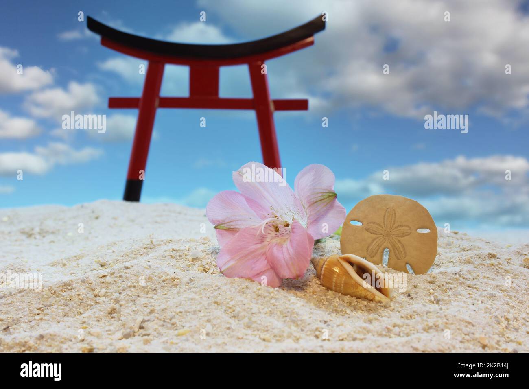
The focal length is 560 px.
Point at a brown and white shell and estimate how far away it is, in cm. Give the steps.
Position in the image: (352, 277)
Edge pixels: (311, 260), (390, 291)
Size in the image = sqrt((390 - 311)^2 + (291 - 260)^2) = 85 px
Real size: about 4.4 cm
Distance = focal length * real size / size in the image = 560 * 4.4 / 85 = 29.0 cm
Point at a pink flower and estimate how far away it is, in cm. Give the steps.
Position in the image: (273, 222)
Edge pixels: (217, 257), (333, 185)
Size in the image = sqrt((333 - 217)^2 + (257 - 185)^2) = 137 px
Real size: about 7.4 cm
Distance = focal length * real size / size in the image = 560 * 7.4 / 137 = 30.2 cm
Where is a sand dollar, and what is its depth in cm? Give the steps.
Position in the image: (391, 232)
Edge pixels: (345, 221), (436, 245)
Size in the image = sqrt((436 - 345)^2 + (245 - 221)^2) = 94 px
Real size: about 5.7 cm
Distance = focal length * real size / size in the image = 560 * 5.7 / 94 = 34.0 cm
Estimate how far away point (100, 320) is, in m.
0.274
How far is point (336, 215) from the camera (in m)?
0.298
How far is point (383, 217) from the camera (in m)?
0.336
